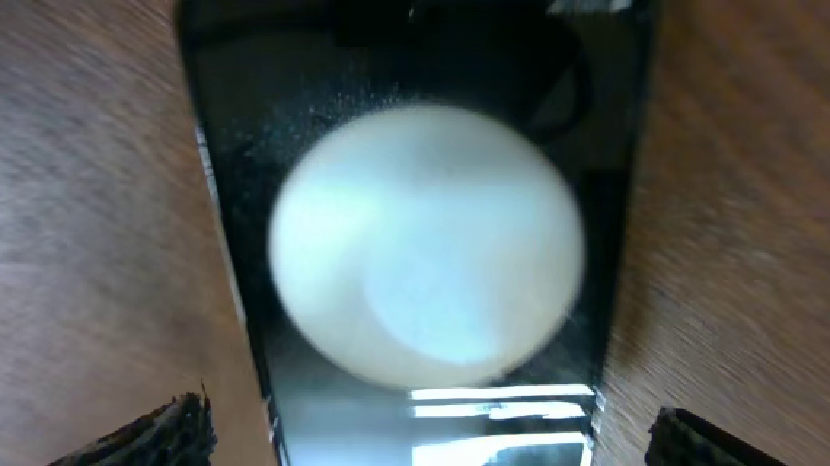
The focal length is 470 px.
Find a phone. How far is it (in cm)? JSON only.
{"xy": [299, 64], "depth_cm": 7.6}
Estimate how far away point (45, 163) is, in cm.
8.5
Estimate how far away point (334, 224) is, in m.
0.09
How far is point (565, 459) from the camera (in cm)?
11.2
